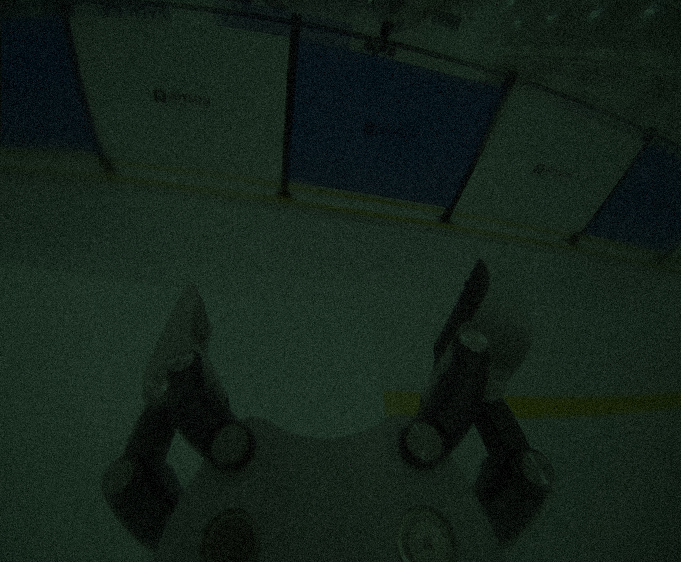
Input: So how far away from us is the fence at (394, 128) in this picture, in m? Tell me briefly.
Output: The fence at (394, 128) sits 1.87 meters from the camera.
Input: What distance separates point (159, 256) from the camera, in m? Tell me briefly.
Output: Seen from the camera, point (159, 256) lies at a depth of 1.41 meters.
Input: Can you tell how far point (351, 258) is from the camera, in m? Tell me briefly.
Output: The depth of point (351, 258) is 1.66 meters.
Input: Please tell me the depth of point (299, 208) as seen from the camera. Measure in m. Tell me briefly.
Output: Measured from the camera, point (299, 208) is 2.01 meters away.
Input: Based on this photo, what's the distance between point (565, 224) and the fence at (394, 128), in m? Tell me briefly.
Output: The distance from point (565, 224) to the fence at (394, 128) is 2.00 meters.
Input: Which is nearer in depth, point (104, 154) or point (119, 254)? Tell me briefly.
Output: Of point (104, 154) and point (119, 254), the camera is closer to point (119, 254).
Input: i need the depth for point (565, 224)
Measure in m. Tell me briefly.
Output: The range from the camera to point (565, 224) is 2.41 meters.
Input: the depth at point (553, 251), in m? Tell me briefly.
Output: Point (553, 251) appears at a camera distance of 2.22 meters.
